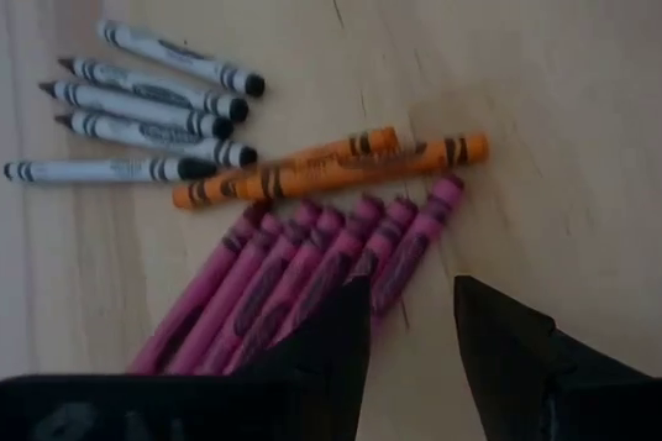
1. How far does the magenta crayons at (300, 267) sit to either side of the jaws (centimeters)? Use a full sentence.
With respect to the gripper tips, the lateral displacement of the magenta crayons at (300, 267) is 3.7 centimeters to the left.
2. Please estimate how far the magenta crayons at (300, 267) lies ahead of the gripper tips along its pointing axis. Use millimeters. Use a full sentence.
Along the tool axis, the magenta crayons at (300, 267) sits beyond the tool tip by 21 millimeters.
